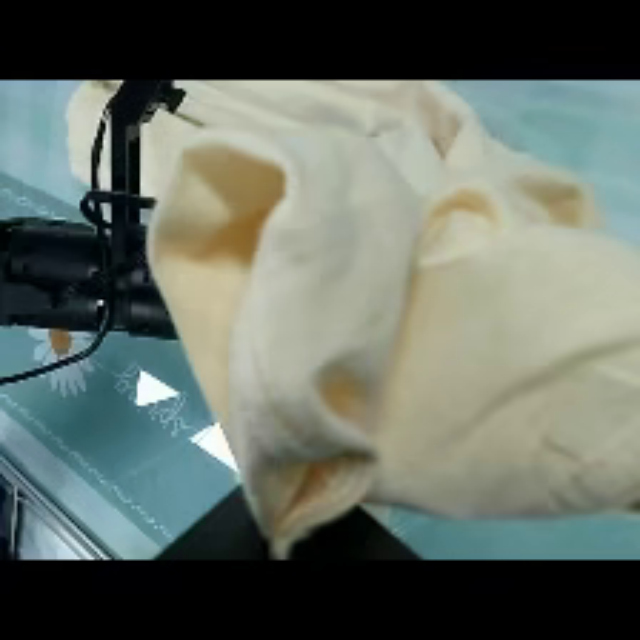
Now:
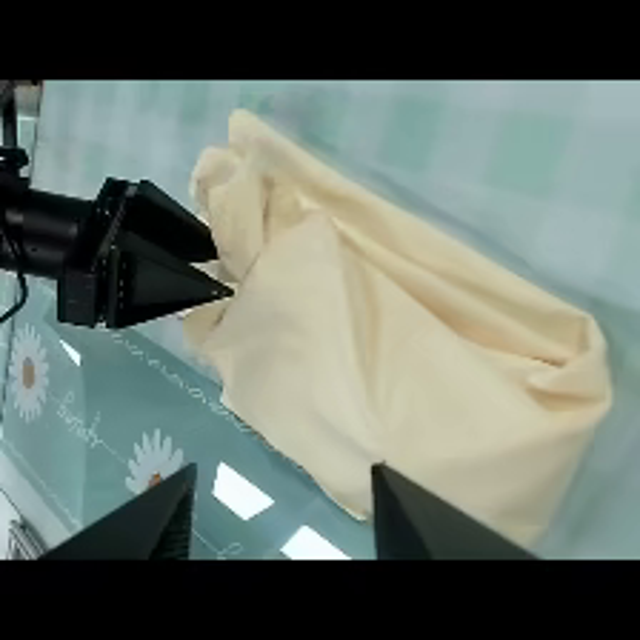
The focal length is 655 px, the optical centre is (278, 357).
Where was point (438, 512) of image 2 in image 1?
on the gripper
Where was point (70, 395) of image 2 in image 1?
out of view
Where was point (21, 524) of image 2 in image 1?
out of view
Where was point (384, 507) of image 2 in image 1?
on the gripper
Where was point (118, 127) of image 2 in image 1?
out of view
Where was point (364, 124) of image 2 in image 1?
out of view
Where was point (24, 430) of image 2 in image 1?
out of view
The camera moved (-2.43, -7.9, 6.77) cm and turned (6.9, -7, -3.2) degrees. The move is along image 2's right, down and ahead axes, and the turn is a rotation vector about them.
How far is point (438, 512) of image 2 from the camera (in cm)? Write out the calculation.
Same point in image 1: it moves with the camera, so can't triangulate
Depth ≈ 15.5 cm
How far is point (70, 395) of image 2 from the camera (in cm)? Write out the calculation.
Same point in image 1: out of view, so can't triangulate
Depth ≈ 74.7 cm
